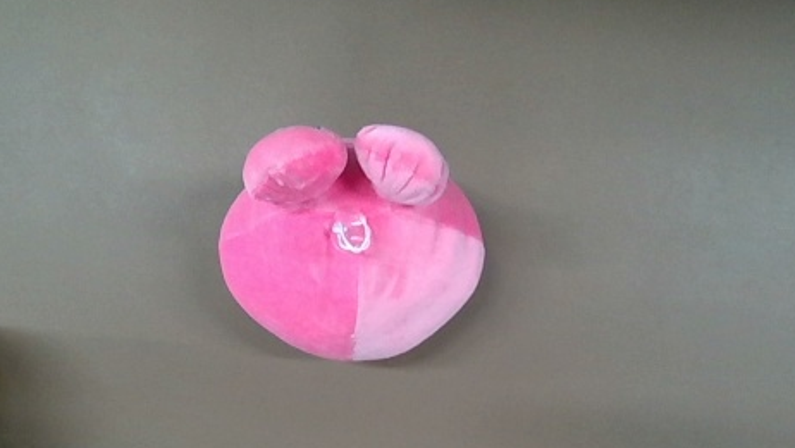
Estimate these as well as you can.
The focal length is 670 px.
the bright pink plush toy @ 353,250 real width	0.182 m
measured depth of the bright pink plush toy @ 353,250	0.390 m
